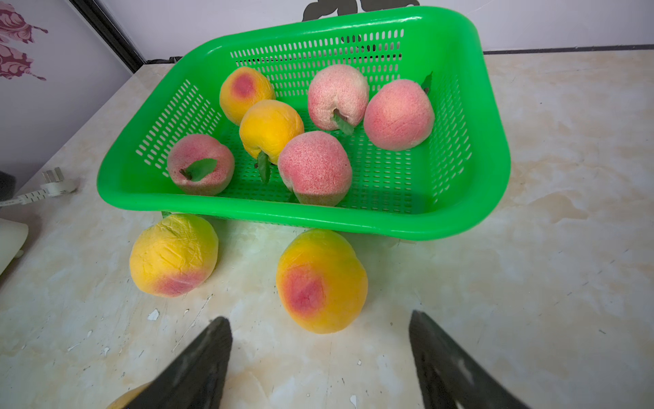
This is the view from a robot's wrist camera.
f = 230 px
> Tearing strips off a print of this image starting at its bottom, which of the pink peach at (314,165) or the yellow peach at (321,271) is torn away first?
the yellow peach
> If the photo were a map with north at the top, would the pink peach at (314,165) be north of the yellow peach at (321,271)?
yes
